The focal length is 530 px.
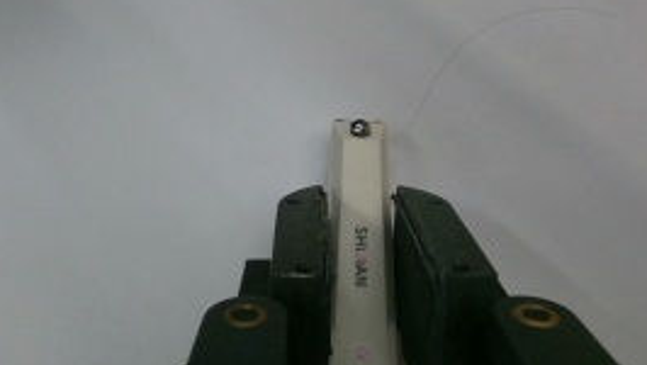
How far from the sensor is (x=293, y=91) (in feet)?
0.44

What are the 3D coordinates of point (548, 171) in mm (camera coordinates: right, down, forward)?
(51, -2, 120)

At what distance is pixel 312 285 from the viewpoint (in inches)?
2.80

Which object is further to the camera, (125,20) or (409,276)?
(125,20)

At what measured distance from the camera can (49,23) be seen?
5.90 inches

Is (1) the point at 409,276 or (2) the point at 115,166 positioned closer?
(1) the point at 409,276

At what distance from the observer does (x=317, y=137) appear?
0.419ft

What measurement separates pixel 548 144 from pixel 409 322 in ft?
0.22

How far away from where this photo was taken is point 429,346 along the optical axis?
73 millimetres

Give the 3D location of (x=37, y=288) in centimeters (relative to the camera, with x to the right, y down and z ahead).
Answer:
(-6.2, 2.3, 11.3)

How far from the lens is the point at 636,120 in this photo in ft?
0.41

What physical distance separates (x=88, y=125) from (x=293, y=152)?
0.173 feet

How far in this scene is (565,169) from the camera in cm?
12.0

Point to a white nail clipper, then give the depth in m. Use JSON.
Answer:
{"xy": [361, 273], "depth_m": 0.084}

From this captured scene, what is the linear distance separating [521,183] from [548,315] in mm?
57

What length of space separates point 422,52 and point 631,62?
0.05 meters

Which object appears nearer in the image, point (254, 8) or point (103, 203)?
point (103, 203)

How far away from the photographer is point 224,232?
0.12 meters
